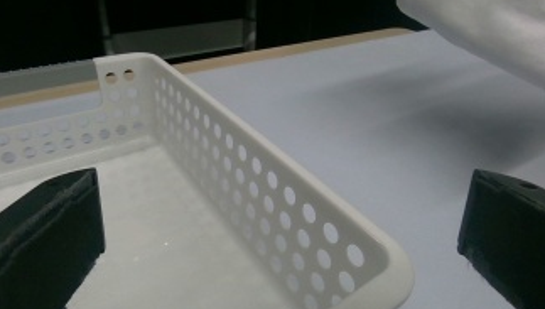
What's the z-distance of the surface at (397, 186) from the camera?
Around 29 centimetres

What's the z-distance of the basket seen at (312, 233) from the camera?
Around 17 centimetres

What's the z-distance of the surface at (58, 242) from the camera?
Around 7 centimetres

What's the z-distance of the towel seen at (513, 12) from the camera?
Around 28 centimetres

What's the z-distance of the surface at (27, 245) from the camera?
Around 6 centimetres

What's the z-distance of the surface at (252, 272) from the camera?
Around 21 centimetres

